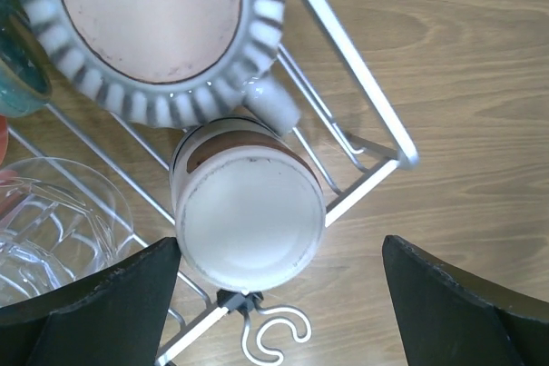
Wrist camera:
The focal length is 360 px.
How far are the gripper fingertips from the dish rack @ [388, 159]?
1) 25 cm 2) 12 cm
2
